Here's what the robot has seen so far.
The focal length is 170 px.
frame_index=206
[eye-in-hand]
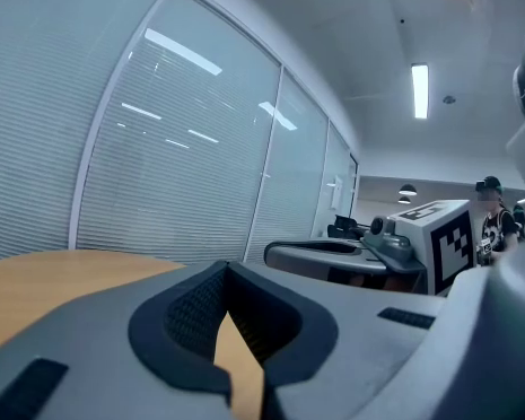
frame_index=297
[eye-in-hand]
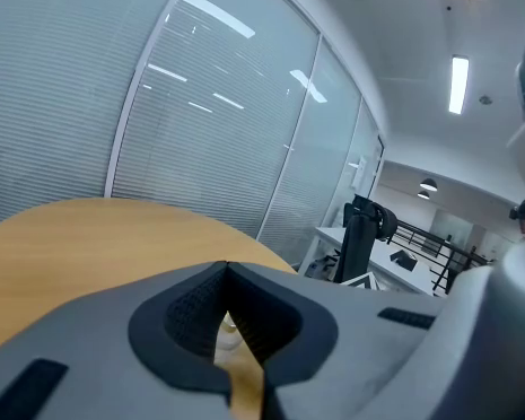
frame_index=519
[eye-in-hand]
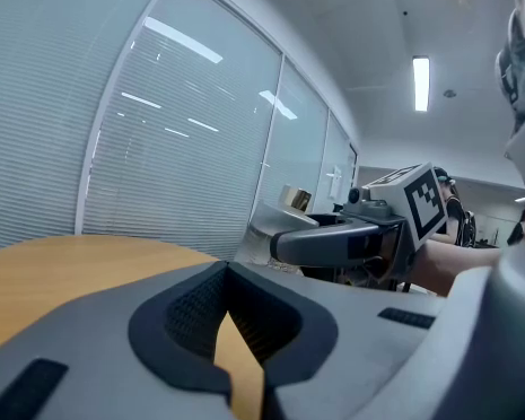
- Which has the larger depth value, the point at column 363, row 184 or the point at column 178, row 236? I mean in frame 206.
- The point at column 363, row 184
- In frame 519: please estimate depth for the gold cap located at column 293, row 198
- 180 millimeters
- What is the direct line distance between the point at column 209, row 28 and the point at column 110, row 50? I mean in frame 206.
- 641 millimeters
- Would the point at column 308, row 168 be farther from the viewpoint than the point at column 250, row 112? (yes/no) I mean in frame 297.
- Yes
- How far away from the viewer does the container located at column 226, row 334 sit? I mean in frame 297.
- 255 millimeters
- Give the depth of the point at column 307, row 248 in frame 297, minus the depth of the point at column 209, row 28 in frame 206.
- 1505 millimeters
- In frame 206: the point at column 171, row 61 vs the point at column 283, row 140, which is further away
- The point at column 283, row 140
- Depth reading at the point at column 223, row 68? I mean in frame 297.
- 688 millimeters
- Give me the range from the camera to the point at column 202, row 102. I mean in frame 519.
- 790 millimeters
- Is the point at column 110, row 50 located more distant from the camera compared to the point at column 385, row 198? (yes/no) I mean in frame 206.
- No
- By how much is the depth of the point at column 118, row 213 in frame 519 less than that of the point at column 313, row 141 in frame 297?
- 751 millimeters
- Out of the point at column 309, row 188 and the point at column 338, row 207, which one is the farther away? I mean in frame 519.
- The point at column 338, row 207
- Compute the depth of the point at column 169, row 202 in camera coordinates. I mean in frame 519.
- 826 millimeters
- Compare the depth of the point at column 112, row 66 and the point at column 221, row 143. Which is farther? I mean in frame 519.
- The point at column 221, row 143
